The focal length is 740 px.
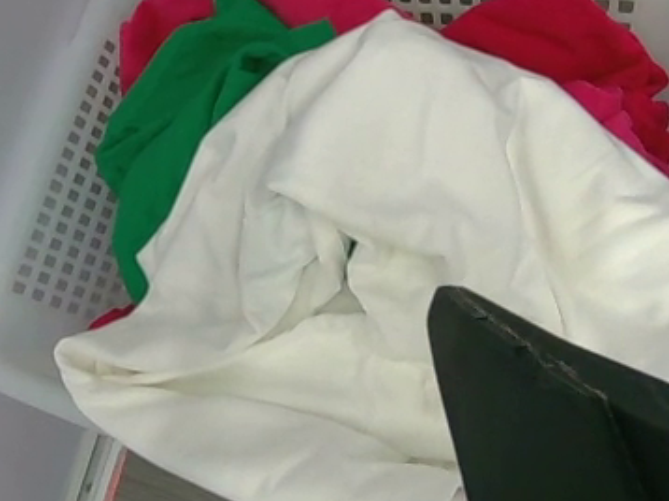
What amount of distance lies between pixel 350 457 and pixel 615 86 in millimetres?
207

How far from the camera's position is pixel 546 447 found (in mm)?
106

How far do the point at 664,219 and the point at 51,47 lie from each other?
32.3 centimetres

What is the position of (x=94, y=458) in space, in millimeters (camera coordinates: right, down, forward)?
(-162, 140, 484)

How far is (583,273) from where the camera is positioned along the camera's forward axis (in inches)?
11.52

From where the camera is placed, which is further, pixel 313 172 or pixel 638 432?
pixel 313 172

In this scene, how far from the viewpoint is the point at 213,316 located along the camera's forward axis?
0.337m

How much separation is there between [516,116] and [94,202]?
25.5cm

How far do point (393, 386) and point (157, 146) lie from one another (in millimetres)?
172

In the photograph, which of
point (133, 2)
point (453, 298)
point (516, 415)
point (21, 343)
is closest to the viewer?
point (516, 415)

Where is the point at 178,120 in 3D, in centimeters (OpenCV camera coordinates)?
(-8.1, -6.7, 37.0)

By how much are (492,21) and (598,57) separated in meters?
0.051

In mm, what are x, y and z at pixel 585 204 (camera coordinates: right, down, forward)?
(94, -18, 293)

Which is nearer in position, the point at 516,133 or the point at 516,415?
the point at 516,415

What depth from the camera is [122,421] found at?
32.2cm

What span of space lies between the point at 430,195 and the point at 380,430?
107 millimetres

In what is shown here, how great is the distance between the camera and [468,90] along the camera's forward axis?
0.940 feet

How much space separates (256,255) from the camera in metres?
0.326

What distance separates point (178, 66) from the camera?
1.252 feet

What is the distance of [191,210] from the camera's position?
1.102 ft

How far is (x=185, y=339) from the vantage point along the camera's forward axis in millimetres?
332

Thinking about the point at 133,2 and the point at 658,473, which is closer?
the point at 658,473

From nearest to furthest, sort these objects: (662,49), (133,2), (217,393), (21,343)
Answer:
(217,393), (662,49), (21,343), (133,2)
